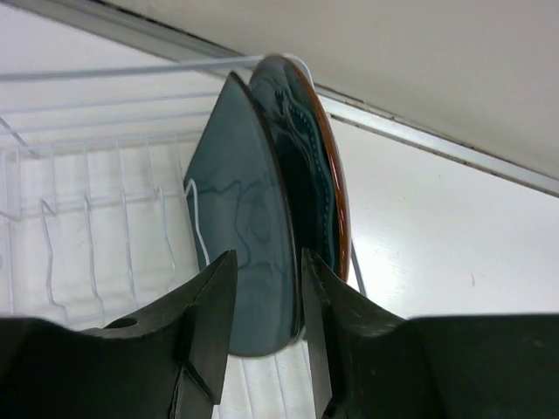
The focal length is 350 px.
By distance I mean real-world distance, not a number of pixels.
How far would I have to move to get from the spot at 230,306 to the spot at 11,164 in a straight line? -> 0.352 m.
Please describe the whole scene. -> A white wire rack stands on a pale surface, with dark, flat, round dishes standing on edge at one end of it. The rest of the rack in view looks empty. Two black gripper fingers reach in from the bottom of the photo, close to the dishes.
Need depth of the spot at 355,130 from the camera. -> 0.445 m.
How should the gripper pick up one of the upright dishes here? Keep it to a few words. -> Pinch its rim gently and lift straight up.
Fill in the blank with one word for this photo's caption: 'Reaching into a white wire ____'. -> Rack
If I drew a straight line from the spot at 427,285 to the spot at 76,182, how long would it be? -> 0.411 m.
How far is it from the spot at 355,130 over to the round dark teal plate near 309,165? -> 0.276 m.
